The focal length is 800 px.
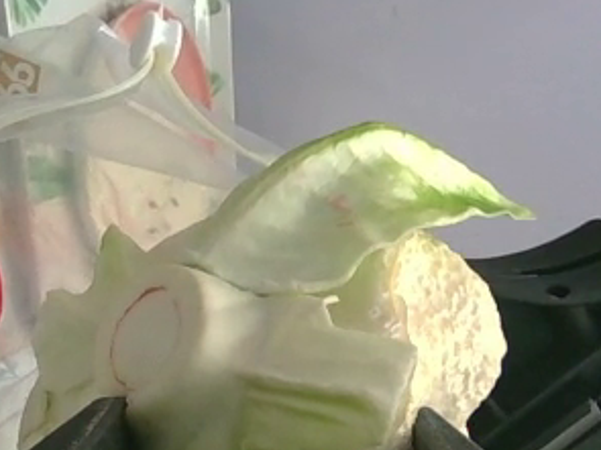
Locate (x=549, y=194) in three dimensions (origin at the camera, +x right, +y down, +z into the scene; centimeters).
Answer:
(22.1, -2.6, 72.8)

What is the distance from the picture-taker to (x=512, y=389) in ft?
0.84

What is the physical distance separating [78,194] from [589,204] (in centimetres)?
44.4

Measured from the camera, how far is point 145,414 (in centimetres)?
13.2

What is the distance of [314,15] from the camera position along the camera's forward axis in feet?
2.57

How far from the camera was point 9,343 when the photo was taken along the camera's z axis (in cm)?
47.8

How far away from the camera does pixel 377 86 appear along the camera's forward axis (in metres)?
0.77

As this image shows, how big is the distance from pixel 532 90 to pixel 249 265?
0.64 m

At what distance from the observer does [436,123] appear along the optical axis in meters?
0.75

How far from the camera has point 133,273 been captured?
149mm

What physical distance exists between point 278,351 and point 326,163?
40 mm

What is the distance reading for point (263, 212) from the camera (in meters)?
0.15

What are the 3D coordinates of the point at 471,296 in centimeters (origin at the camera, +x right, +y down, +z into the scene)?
(3.4, 1.5, 16.2)

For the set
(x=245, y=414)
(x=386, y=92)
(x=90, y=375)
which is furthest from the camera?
(x=386, y=92)

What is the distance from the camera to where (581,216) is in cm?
72.1

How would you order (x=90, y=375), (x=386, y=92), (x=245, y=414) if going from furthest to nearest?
(x=386, y=92)
(x=90, y=375)
(x=245, y=414)

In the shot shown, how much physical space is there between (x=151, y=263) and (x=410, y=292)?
0.159 ft

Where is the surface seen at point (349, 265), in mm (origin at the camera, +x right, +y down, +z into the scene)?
(9, 8, 145)

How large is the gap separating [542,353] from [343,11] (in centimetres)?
57.3

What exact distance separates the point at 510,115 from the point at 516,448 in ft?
1.73

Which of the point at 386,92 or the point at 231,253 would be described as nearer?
the point at 231,253

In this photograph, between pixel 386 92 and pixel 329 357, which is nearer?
pixel 329 357

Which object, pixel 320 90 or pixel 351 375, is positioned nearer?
pixel 351 375
